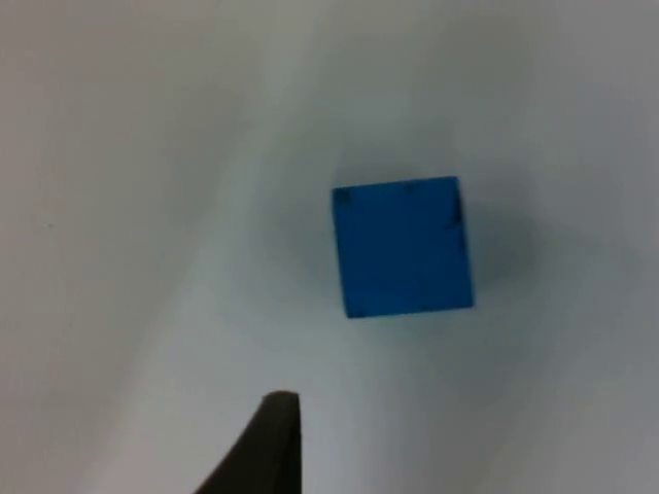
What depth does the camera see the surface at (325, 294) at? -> 28.3 centimetres
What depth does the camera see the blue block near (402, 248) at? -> 23.2 centimetres
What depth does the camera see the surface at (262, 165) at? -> 28.5 centimetres
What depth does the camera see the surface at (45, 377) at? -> 28.4 centimetres
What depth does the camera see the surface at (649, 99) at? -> 28.3 centimetres
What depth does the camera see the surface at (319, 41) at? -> 28.7 centimetres
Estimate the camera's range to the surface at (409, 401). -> 28.0 centimetres
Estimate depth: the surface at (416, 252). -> 23.2 centimetres
